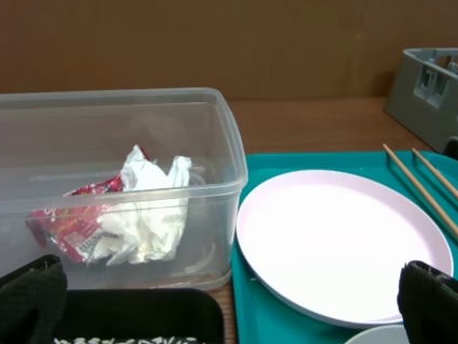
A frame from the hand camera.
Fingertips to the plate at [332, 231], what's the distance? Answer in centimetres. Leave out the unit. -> 26.0
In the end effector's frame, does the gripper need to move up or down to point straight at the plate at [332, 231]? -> down
